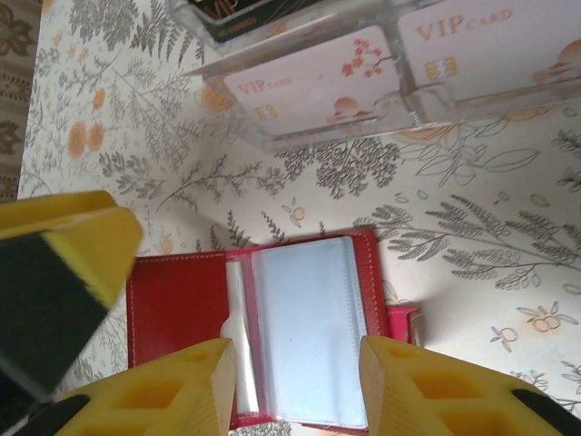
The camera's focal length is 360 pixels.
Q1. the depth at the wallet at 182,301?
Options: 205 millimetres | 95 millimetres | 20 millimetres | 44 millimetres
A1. 205 millimetres

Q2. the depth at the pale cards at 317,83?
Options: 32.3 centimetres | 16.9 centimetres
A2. 16.9 centimetres

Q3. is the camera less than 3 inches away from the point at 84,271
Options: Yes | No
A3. No

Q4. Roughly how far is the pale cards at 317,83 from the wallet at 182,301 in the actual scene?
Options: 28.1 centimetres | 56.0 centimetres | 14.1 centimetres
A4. 14.1 centimetres

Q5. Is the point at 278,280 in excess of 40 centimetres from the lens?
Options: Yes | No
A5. No

